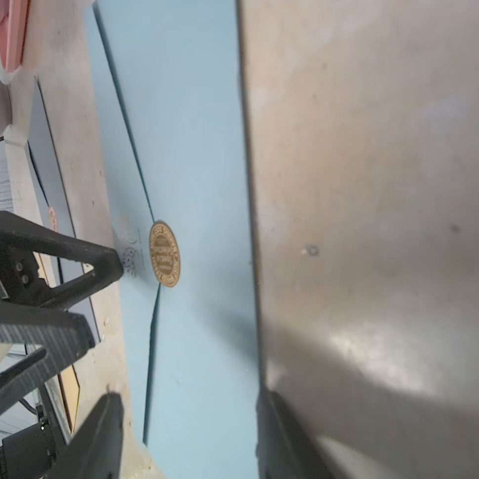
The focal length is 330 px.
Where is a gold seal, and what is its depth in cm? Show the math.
Pixel: (163, 245)
Edges: (159, 221), (169, 286)
Apparent size = sqrt((169 - 159)**2 + (286 - 221)**2) = 66 px
Physical size ~ 2.5 cm
Distance from the camera = focal length * physical size / apparent size = 330 * 2.5 / 66 = 12.5 cm
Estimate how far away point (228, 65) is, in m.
0.087
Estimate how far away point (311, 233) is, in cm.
7.4
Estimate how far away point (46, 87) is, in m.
0.264
